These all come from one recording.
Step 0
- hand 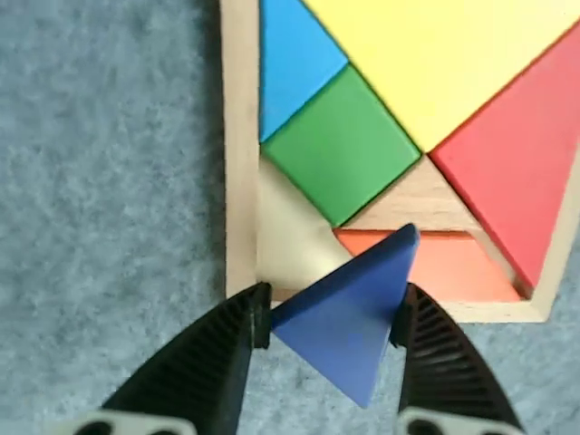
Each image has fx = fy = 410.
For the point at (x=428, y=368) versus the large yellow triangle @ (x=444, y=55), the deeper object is the large yellow triangle @ (x=444, y=55).
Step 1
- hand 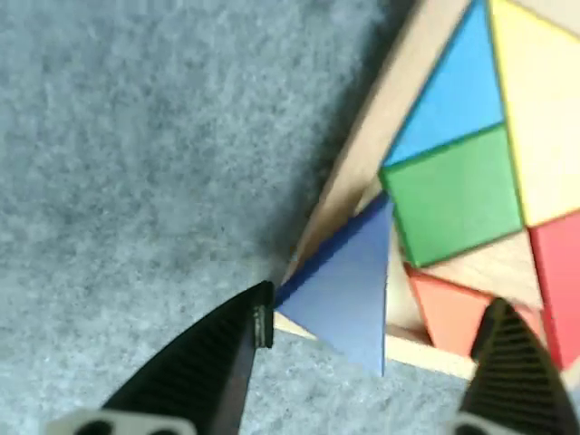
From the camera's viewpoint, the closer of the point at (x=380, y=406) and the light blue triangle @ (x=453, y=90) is the light blue triangle @ (x=453, y=90).
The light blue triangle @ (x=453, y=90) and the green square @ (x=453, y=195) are 30 millimeters apart.
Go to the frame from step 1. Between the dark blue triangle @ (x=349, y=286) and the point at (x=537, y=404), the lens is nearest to the point at (x=537, y=404).
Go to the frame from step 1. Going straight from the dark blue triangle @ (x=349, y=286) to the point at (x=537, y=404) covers 54 millimeters.
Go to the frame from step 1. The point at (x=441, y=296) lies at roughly 133 millimeters from the camera.
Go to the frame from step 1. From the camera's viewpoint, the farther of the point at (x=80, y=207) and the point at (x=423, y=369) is the point at (x=423, y=369).
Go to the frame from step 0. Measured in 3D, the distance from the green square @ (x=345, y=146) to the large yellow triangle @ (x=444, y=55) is 38 millimeters.
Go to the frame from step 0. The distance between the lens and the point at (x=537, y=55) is 122 millimeters.
